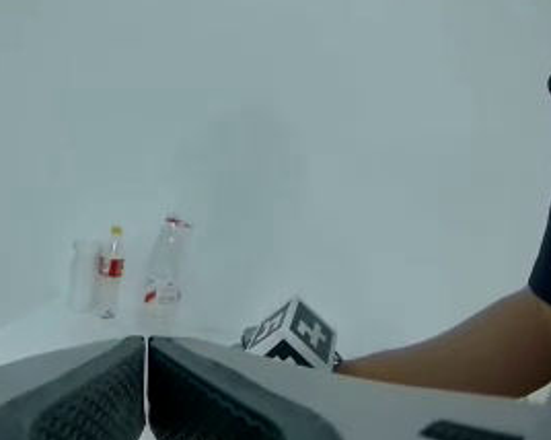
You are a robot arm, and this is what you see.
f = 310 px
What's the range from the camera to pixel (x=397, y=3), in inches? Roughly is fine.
Seen from the camera, pixel (x=397, y=3) lies at a depth of 34 in.
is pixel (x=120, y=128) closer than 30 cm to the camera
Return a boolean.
false
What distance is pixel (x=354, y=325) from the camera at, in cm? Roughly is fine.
The distance between the lens and pixel (x=354, y=325) is 87 cm.
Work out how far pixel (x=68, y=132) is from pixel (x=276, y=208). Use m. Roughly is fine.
The Euclidean distance from pixel (x=68, y=132) to pixel (x=276, y=208) measures 0.61 m.
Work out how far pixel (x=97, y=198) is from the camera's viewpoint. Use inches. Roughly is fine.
Pixel (x=97, y=198) appears at a camera distance of 29 in.
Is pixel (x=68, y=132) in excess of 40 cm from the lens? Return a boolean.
true
